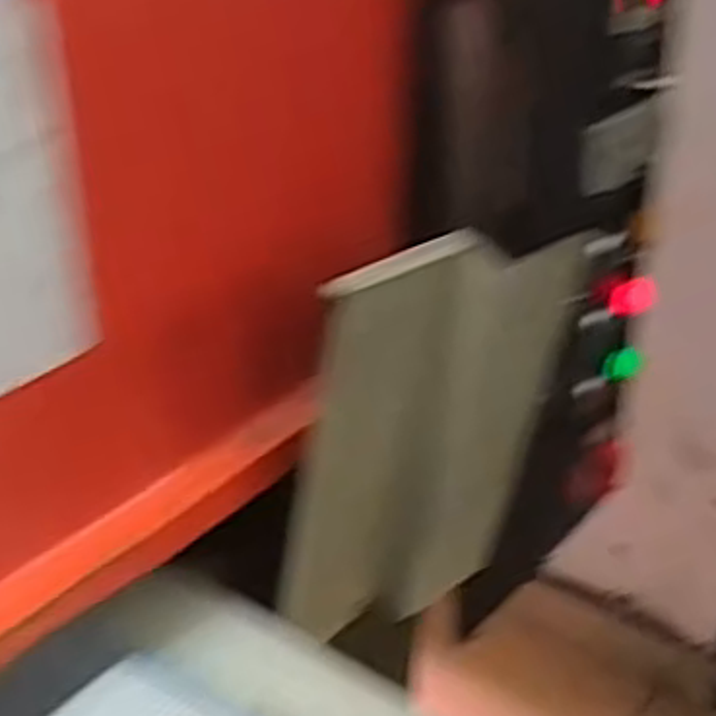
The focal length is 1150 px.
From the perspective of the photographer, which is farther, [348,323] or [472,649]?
[472,649]

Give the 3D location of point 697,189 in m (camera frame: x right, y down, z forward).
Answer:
(0.470, -0.234, 1.577)

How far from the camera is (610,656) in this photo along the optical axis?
1.935 meters

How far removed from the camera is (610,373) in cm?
93.0

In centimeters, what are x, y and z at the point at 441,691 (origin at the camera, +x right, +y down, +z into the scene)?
(13.4, 53.9, 182.4)

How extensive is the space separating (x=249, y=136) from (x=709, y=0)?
0.975 meters

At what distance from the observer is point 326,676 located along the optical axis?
2.110ft

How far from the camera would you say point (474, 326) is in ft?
2.146

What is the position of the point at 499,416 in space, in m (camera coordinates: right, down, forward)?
(0.090, 0.037, 0.721)

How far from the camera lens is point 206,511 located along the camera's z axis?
0.633 metres

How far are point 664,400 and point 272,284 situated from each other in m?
1.198

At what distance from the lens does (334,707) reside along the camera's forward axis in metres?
0.624

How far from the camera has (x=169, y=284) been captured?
655 mm

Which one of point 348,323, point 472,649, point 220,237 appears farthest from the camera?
point 472,649

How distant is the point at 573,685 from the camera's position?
1.917m

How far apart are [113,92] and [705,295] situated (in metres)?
1.218

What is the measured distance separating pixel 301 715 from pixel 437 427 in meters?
0.184

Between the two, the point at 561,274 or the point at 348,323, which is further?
the point at 561,274

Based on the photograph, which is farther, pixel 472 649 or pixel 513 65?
pixel 472 649

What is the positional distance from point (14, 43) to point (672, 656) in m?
1.743

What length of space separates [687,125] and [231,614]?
1114mm

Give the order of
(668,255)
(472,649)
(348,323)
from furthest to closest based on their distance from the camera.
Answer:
(472,649)
(668,255)
(348,323)

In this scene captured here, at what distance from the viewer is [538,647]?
75.61 inches
